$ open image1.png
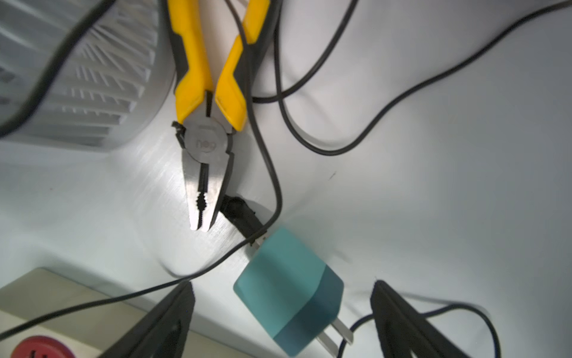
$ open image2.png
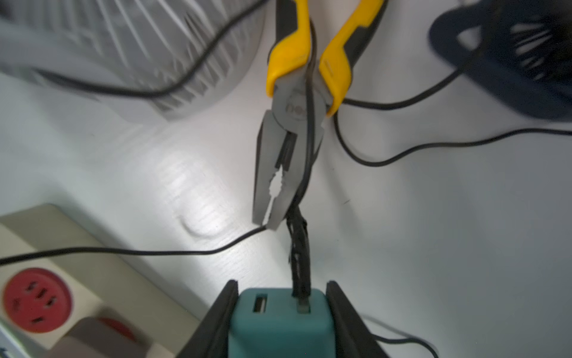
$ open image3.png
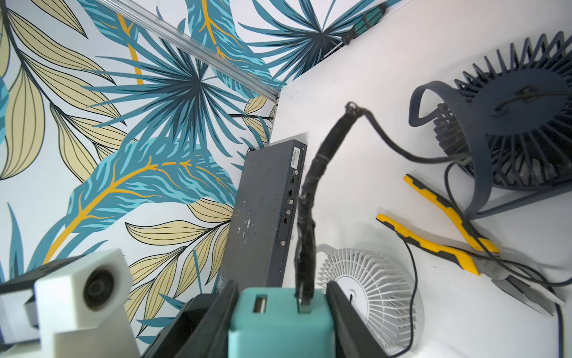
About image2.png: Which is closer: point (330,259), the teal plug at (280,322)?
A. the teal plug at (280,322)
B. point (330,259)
A
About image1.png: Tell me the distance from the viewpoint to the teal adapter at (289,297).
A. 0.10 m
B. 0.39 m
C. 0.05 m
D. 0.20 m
A
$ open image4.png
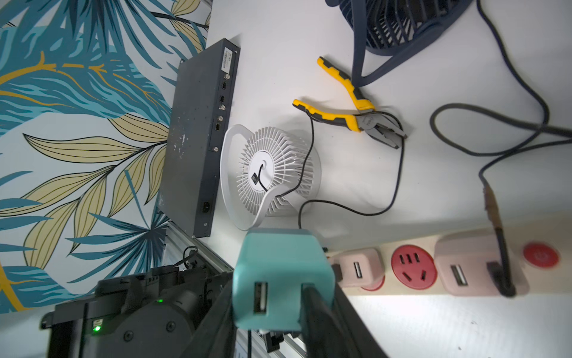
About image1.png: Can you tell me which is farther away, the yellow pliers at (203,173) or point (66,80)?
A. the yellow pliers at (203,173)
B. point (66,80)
A
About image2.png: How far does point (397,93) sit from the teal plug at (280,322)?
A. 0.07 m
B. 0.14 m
B
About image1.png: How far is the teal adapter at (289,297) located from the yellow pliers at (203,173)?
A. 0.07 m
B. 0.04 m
A
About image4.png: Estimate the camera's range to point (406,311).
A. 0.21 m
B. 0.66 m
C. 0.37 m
A
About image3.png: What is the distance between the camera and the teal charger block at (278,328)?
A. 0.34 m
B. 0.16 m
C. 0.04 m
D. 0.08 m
D
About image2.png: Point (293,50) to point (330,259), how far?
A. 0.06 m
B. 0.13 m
B
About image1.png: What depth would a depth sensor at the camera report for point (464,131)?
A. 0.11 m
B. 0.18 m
A
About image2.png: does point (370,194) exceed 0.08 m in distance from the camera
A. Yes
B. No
A
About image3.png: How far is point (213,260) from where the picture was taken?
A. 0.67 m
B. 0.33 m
A
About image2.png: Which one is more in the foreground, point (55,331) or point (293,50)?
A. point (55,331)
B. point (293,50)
B
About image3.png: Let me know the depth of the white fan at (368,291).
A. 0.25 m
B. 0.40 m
A
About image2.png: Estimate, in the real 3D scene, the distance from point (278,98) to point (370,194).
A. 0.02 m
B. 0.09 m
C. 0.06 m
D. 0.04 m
B
